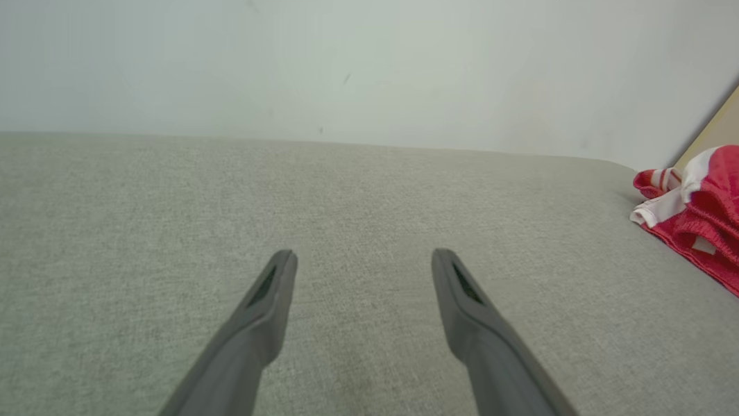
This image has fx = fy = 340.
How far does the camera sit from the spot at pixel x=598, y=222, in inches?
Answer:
Close to 11 inches.
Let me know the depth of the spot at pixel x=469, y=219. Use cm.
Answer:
That's 24 centimetres.
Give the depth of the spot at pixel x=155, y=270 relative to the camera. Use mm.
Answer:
Its depth is about 149 millimetres.
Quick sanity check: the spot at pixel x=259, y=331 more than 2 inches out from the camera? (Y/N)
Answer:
Y
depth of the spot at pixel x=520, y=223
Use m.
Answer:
Close to 0.26 metres.
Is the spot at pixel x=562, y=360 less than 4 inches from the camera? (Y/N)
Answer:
N
